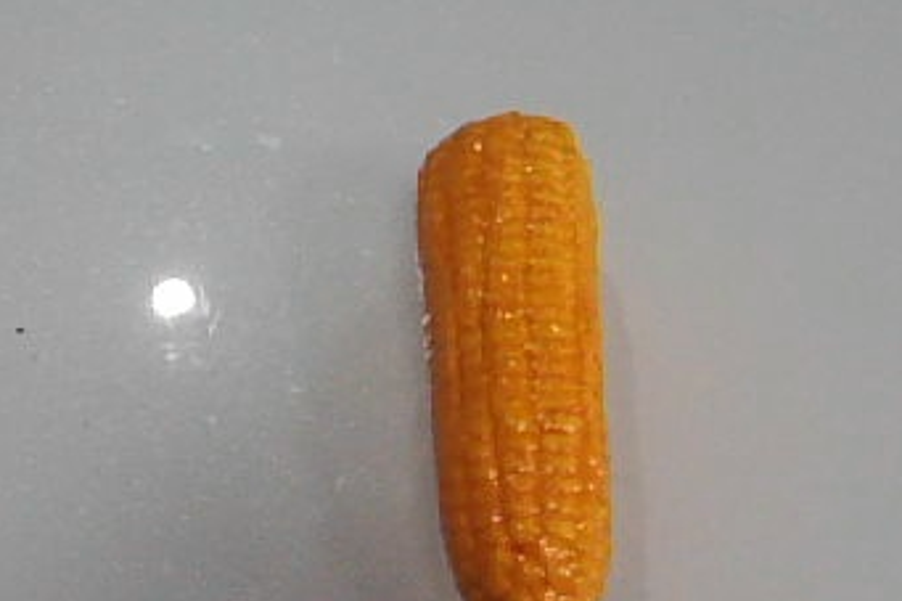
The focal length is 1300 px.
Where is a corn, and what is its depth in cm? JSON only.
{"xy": [509, 221], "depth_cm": 30.3}
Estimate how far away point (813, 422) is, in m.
0.325
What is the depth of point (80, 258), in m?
0.360
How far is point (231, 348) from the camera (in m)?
0.345
